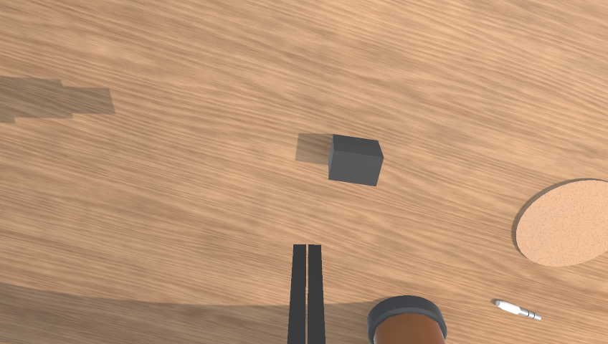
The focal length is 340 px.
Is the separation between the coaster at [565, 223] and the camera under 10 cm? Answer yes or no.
no
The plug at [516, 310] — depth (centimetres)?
37.9 cm
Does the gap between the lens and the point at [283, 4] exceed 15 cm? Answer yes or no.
yes
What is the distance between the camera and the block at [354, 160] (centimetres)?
27.7 cm
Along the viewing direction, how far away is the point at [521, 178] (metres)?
0.314 m
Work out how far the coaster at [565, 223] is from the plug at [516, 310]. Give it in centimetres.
11.6 cm
